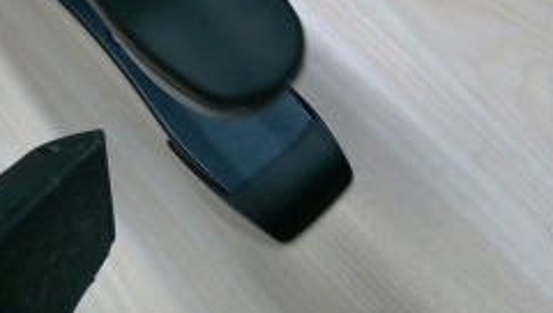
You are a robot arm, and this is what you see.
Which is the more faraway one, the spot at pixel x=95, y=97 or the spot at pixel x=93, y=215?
My answer is the spot at pixel x=95, y=97.
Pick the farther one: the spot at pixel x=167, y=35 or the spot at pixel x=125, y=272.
The spot at pixel x=125, y=272, by depth.
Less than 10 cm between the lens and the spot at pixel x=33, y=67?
no
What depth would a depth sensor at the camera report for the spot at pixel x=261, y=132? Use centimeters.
It's roughly 18.9 cm from the lens.
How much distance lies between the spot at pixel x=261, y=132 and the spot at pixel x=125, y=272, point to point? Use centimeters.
Around 7.4 cm, point to point.
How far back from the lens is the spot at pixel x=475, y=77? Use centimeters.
About 20.4 cm from the camera.
